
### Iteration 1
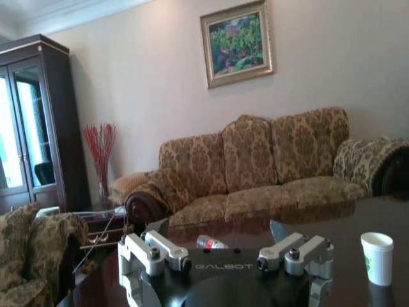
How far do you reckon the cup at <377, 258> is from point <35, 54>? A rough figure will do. 3.1 m.
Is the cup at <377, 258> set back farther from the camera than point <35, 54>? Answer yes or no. No.
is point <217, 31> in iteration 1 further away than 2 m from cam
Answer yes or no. Yes.

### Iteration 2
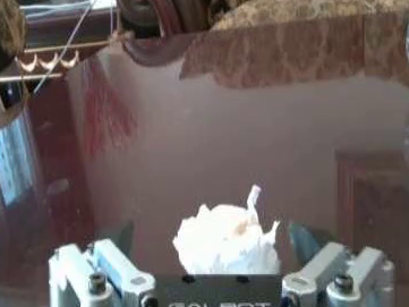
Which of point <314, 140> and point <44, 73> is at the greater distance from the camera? Point <44, 73>.
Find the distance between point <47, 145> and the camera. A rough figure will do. 0.4 m.

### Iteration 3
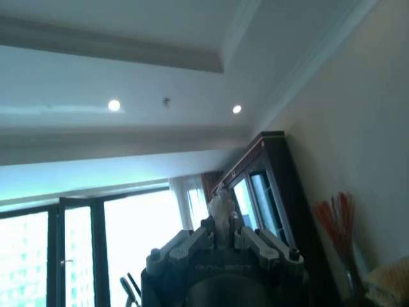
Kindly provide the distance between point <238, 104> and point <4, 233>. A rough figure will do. 3.4 m.
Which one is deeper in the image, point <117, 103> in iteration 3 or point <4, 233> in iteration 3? Point <4, 233> in iteration 3.
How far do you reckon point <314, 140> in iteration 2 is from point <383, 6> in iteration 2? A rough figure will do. 0.9 m.
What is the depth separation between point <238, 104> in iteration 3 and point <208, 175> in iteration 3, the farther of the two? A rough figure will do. 1.1 m.
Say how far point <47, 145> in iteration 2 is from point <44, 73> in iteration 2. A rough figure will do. 1.2 m.
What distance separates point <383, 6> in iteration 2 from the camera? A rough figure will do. 1.0 m.
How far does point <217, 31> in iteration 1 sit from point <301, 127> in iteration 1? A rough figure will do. 1.3 m.
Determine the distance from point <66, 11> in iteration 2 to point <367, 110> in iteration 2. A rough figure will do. 1.4 m.
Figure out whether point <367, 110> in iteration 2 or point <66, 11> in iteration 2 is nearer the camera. Point <367, 110> in iteration 2.
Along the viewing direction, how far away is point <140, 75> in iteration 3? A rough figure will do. 2.0 m.
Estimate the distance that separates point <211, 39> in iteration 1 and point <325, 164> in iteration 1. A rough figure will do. 1.6 m.
